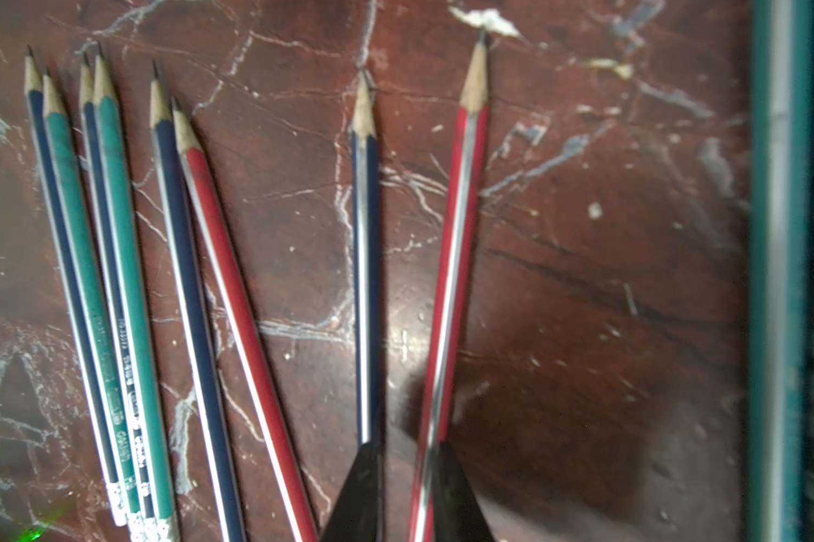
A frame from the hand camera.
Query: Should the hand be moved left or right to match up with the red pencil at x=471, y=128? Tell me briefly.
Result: Right!
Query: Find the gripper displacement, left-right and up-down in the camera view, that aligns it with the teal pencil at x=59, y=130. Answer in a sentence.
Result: 0.129m to the left and 0.065m up should do it.
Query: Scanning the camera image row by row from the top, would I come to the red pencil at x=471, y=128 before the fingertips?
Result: Yes.
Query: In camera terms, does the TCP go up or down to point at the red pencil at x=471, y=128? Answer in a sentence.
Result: It's up.
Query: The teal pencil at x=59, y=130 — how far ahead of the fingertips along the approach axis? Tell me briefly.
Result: Close to 0.077m.
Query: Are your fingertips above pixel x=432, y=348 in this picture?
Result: No.
